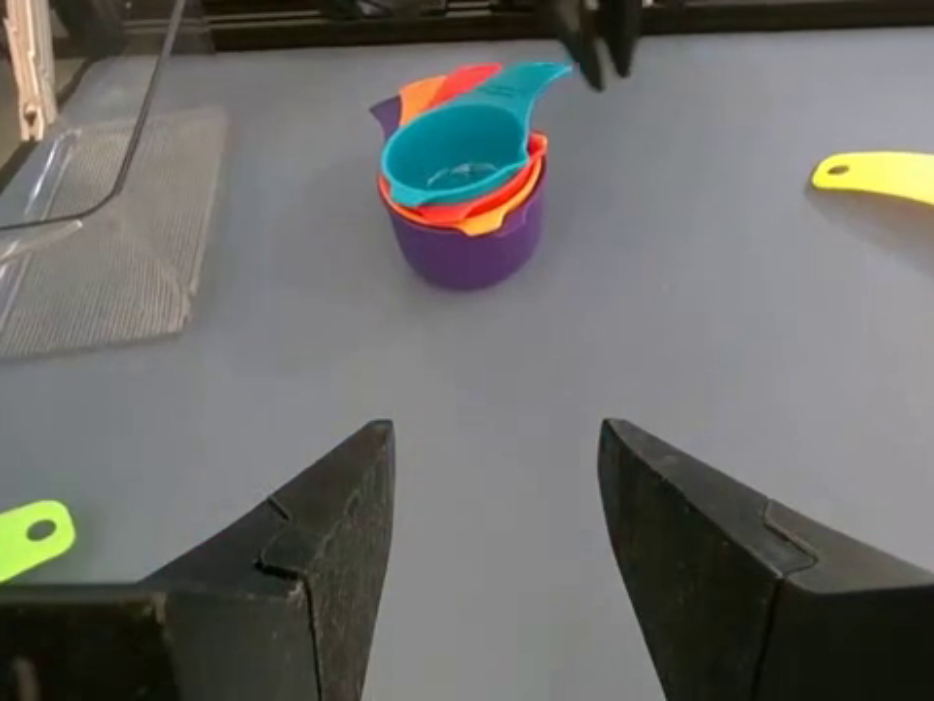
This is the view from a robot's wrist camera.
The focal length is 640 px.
The off-center distance of the purple cup at (462,261) from the gripper centerline is 0.2 inches to the left.
The purple cup at (462,261) lies ahead of the gripper tips, along the gripper axis, by 8.5 inches.
